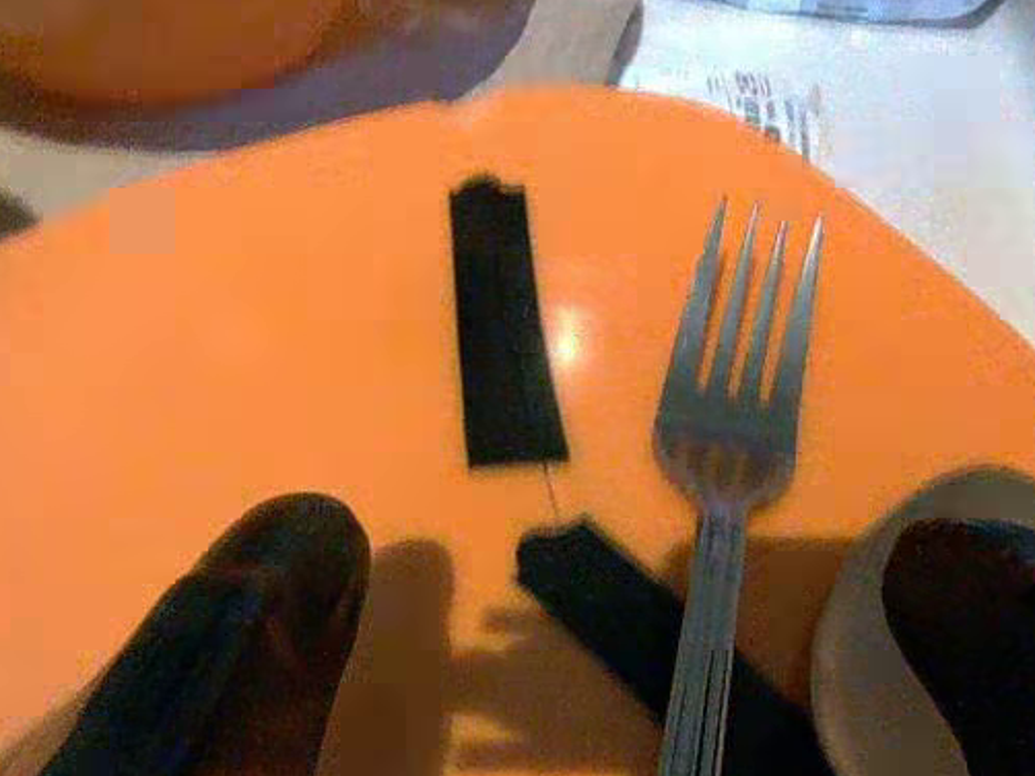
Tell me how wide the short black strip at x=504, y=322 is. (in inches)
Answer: Looks like 0.6 inches.
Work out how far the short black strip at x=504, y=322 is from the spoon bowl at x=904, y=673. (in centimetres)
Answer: 8.4 centimetres or so.
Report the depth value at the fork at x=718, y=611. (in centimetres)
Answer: That's 11.3 centimetres.
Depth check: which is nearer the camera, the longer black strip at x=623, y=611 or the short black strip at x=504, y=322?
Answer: the longer black strip
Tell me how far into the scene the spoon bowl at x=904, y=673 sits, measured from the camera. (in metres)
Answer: Around 0.102 metres.
